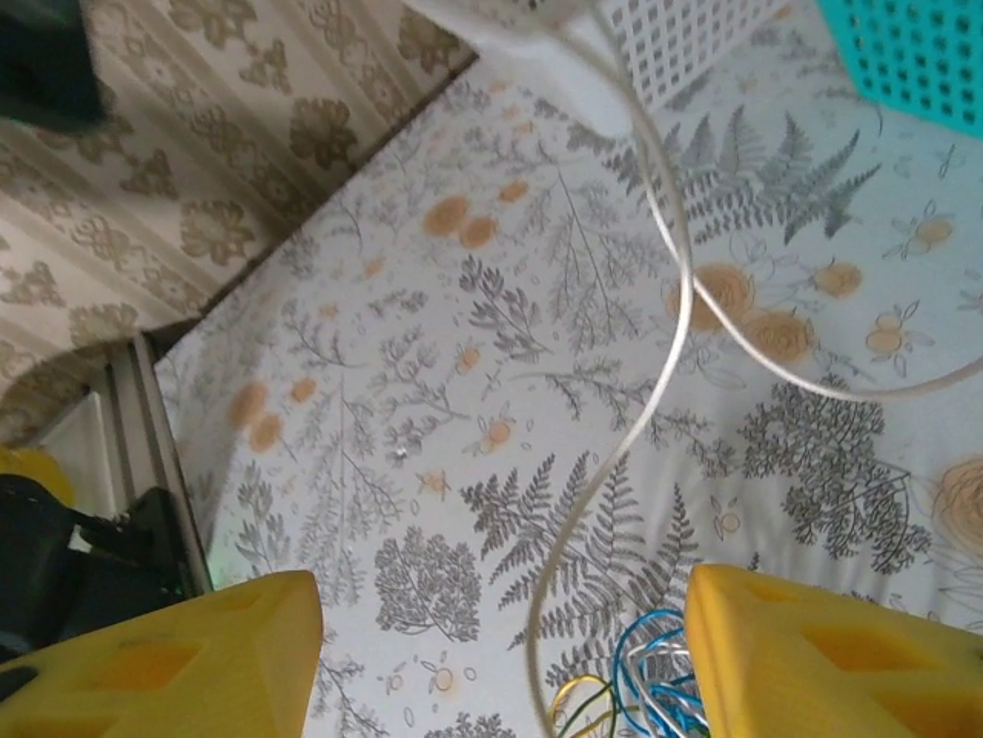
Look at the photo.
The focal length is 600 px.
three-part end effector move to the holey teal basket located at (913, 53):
7.2 inches to the right; 3.4 inches up; 8.7 inches forward
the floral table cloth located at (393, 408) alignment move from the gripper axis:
2.4 inches to the left; 4.2 inches down
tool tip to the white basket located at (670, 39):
13.6 inches
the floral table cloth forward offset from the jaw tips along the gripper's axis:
10.0 inches
